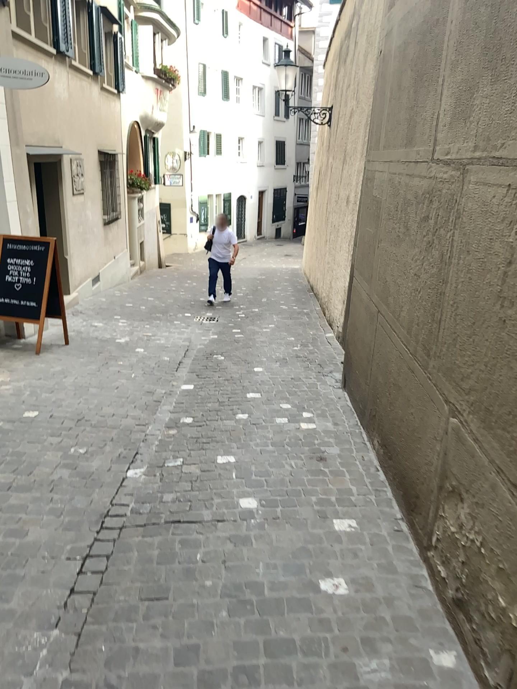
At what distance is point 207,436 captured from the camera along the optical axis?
148 inches

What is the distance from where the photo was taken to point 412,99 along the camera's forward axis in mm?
3115

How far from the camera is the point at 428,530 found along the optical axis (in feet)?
7.74

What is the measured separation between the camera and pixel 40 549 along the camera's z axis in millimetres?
2467

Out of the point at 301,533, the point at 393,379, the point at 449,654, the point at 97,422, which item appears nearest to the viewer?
the point at 449,654

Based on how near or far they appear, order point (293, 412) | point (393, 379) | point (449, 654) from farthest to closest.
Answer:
point (293, 412), point (393, 379), point (449, 654)

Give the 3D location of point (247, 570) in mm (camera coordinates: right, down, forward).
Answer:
(-40, 956, 2346)

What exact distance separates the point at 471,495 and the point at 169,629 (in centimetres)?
114

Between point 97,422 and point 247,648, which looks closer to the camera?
point 247,648

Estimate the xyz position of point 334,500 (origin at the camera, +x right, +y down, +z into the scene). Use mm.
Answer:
(391, 838, 2936)

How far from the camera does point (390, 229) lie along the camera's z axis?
343 cm

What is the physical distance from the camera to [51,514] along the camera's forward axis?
2.74 meters

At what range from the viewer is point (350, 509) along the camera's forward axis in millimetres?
2857

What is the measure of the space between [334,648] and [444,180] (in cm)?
186

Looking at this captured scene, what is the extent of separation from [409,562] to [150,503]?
4.15 feet

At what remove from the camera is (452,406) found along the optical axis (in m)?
2.16

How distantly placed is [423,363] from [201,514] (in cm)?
127

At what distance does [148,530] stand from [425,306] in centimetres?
163

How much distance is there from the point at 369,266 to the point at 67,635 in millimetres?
3057

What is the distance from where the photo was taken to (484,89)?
6.48ft

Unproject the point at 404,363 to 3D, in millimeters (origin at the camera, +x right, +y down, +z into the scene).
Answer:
(759, 137, 2973)

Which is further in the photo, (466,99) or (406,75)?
(406,75)

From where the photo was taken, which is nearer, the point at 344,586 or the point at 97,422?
the point at 344,586
